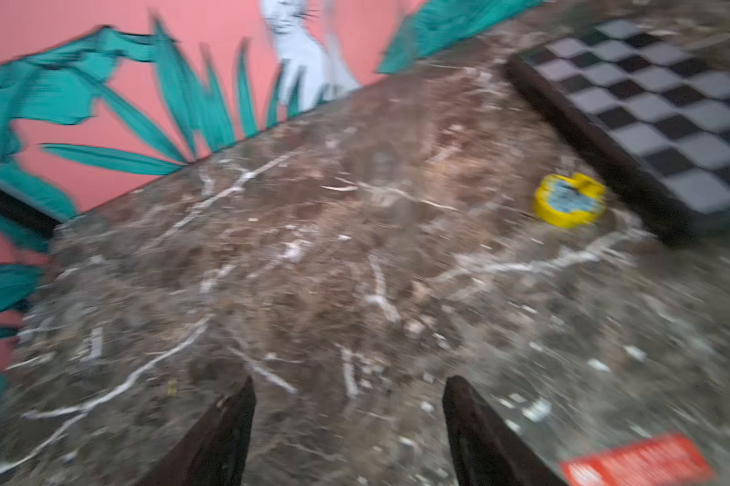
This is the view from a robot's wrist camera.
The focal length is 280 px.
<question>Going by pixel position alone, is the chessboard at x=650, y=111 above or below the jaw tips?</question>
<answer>Above</answer>
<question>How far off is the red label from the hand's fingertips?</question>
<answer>238 mm</answer>
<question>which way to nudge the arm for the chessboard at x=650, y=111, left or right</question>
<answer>Right</answer>
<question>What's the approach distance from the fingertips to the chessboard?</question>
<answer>235 mm</answer>
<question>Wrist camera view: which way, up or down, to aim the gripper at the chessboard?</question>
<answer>Up</answer>
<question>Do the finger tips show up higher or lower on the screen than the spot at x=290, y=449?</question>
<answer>Higher</answer>
